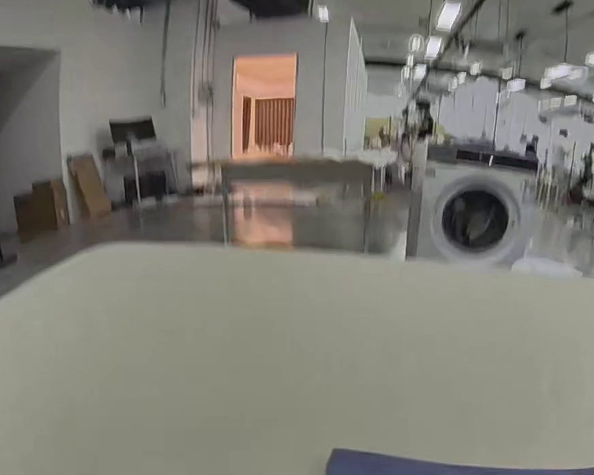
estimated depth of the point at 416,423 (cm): 31
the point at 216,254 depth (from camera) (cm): 85
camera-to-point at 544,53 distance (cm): 651
